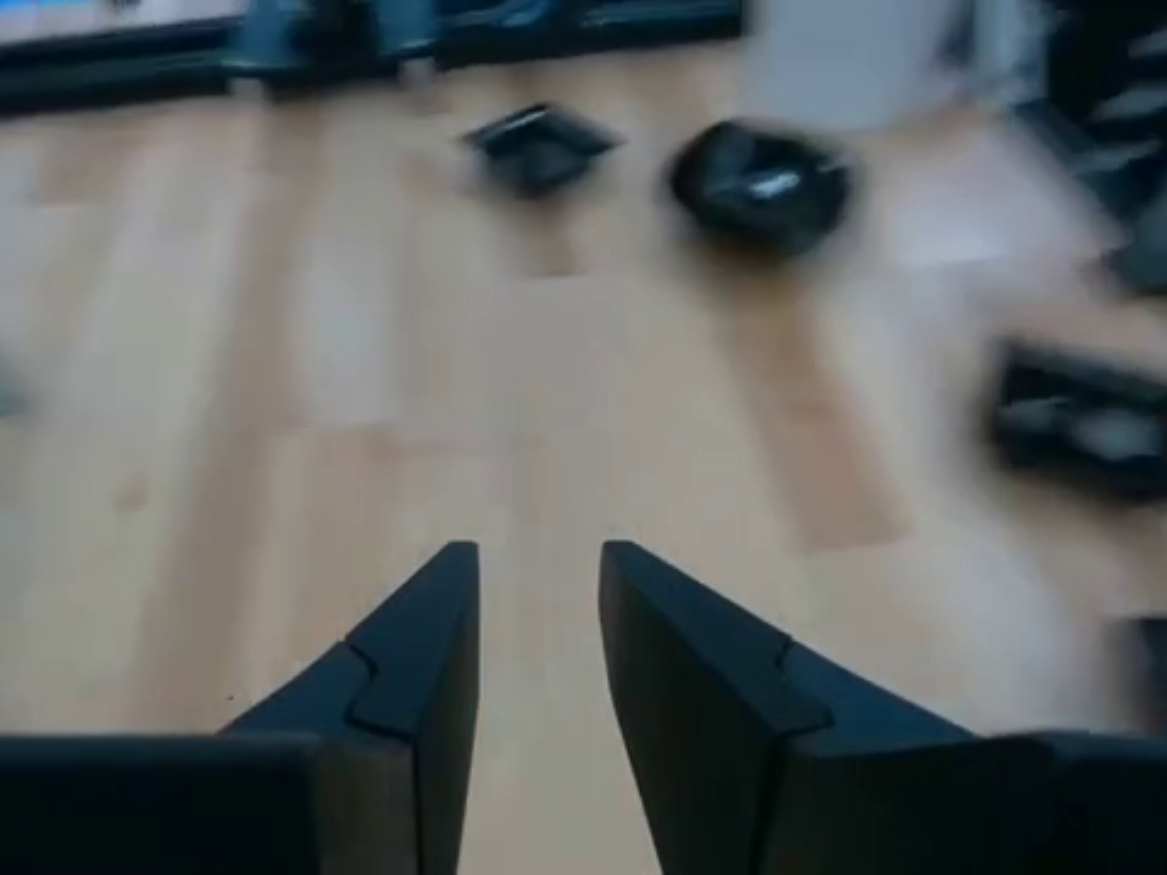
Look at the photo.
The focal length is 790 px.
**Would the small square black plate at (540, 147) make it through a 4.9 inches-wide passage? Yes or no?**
Yes

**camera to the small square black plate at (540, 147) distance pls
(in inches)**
16.4

